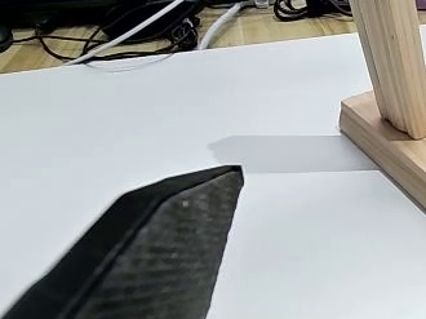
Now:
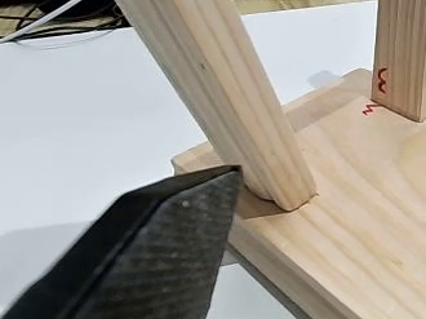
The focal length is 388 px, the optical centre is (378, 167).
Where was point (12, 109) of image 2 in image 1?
[89, 128]
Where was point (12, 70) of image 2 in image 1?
[85, 91]
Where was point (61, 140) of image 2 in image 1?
[137, 159]
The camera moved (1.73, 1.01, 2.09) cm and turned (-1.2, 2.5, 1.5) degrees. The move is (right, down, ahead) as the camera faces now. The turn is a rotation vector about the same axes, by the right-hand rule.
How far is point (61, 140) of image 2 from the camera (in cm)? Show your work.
Same point in image 1: (137, 159)
Lens distortion: small
With the camera's turn undone = (137, 159) rotated by (1.2, -2.5, -1.5) degrees = (113, 157)
Disparity in x = 113 - 61 = 52 px
Pixels from centre = 113 - 378 = -265 px
Depth = (focal length * move right - pixels from centre * move ahead) / disparity = (388 * 1.73 - (-265) * 2.09) / 52 = (671.24 - (-553.85)) / 52 = 1225.09 / 52 = 23.6 cm
